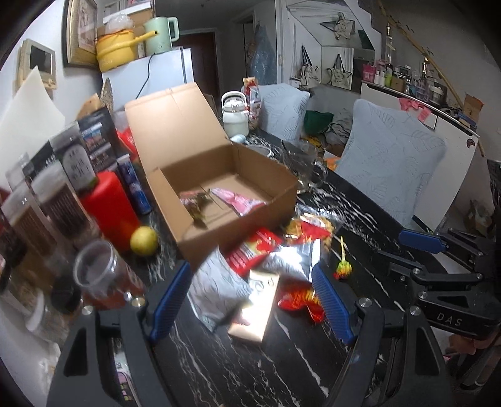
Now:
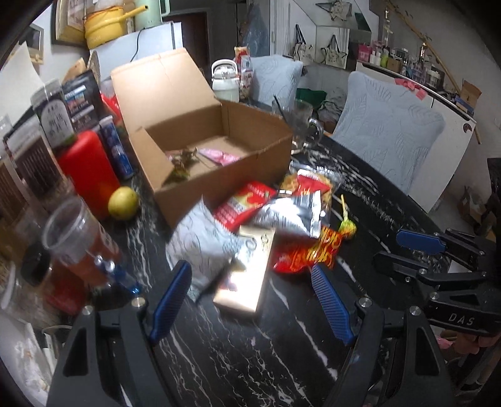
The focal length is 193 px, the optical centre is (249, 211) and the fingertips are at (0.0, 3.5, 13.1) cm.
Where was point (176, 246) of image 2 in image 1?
[197, 288]
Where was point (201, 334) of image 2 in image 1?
[216, 357]
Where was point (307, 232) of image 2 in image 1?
[306, 278]
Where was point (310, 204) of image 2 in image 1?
[311, 252]
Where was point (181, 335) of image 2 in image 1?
[199, 357]
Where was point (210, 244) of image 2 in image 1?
[226, 289]
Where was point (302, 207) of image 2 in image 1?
[303, 255]
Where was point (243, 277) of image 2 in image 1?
[252, 310]
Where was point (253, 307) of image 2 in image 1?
[260, 336]
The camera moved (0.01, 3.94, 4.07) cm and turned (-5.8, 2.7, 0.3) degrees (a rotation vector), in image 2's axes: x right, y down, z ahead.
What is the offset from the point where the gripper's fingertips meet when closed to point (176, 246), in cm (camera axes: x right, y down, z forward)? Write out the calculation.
Same point in image 1: (197, 288)
Lens distortion: too large to triangulate
Estimated depth ~ 19.8 cm
Right of the camera ~ -8.1 cm
Down from the camera ~ 3.8 cm
Offset = (right, down, depth) - fingertips = (-8.1, 3.8, 19.8) - (0.0, 3.5, 13.1) = (-8.1, 0.3, 6.7) cm
Would closing now pinch that exact spot? no
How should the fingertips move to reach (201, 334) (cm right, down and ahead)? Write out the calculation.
Same point in image 1: (216, 357)
Lens distortion: too large to triangulate
Estimated depth ~ 17.8 cm
Right of the camera ~ -5.4 cm
Down from the camera ~ 13.7 cm
Offset = (right, down, depth) - fingertips = (-5.4, 13.7, 17.8) - (0.0, 3.5, 13.1) = (-5.4, 10.2, 4.7) cm
Would closing now pinch that exact spot? no
